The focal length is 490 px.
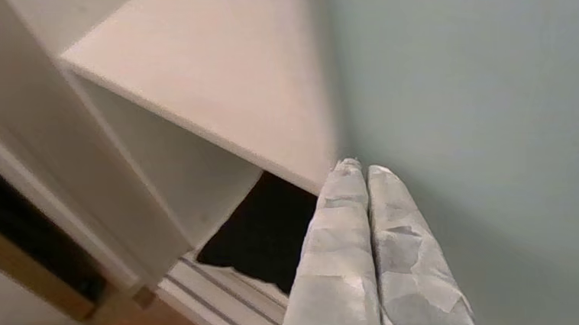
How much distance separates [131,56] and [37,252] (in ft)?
1.692

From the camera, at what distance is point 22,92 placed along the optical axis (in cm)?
62.3

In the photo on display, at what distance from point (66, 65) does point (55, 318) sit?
0.635 metres

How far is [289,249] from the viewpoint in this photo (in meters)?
0.830

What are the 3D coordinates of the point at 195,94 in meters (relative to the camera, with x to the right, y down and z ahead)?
(-0.094, -0.067, 0.510)

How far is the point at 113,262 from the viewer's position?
0.884 metres

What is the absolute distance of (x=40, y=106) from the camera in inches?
25.49

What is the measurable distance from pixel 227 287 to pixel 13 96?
0.480 meters

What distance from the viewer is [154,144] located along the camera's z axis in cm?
78.1

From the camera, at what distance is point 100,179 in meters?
0.759

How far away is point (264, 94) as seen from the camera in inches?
19.26

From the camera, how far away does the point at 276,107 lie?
18.65 inches

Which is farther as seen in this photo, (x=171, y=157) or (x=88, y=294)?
(x=88, y=294)

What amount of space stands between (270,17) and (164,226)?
0.477 meters

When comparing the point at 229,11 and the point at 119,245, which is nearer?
the point at 229,11

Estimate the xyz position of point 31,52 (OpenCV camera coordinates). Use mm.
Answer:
(-308, -131, 616)

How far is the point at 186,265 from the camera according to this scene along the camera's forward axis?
95.6 cm

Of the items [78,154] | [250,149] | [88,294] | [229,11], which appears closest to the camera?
[250,149]

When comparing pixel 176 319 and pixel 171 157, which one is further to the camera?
pixel 176 319

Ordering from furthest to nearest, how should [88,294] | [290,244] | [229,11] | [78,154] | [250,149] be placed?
[88,294]
[290,244]
[78,154]
[229,11]
[250,149]

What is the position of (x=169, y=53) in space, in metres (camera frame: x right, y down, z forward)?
(-0.132, -0.121, 0.568)

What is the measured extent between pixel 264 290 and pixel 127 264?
0.803 ft

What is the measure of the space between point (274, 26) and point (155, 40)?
0.142 m
